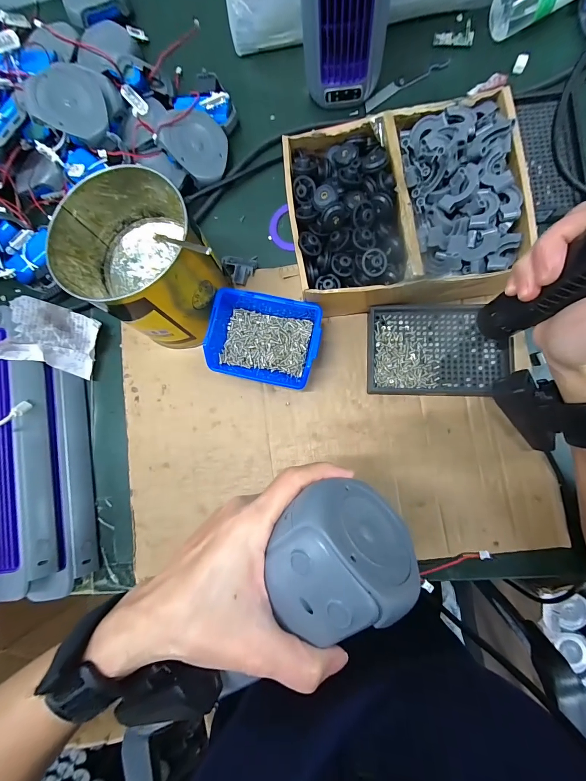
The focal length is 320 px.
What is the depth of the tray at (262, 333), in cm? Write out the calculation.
Edge pixels: (208, 326), (319, 351)
Real span across the line of sight ≈ 11.9 cm
Span in the image = sqrt((319 - 208)^2 + (351 - 326)^2) = 114 px
Distance from the camera = focal length * real span / span in the image = 320 * 11.9 / 114 = 33.4 cm
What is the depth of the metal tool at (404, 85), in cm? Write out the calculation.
Edge pixels: (364, 110), (447, 60)
Real span across the line of sight ≈ 11.6 cm
Span in the image = sqrt((447 - 364)^2 + (110 - 60)^2) = 97 px
Distance from the camera = focal length * real span / span in the image = 320 * 11.6 / 97 = 38.3 cm
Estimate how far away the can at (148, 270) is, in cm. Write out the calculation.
Edge pixels: (65, 196), (228, 286)
Real span across the line of sight ≈ 18.5 cm
Span in the image = sqrt((228 - 65)^2 + (286 - 196)^2) = 186 px
Distance from the camera = focal length * real span / span in the image = 320 * 18.5 / 186 = 31.8 cm
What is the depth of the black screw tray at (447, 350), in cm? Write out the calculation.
Edge pixels: (368, 350), (510, 350)
Real span across the line of sight ≈ 14.6 cm
Span in the image = 510 - 368 = 142 px
Distance from the camera = focal length * real span / span in the image = 320 * 14.6 / 142 = 32.9 cm
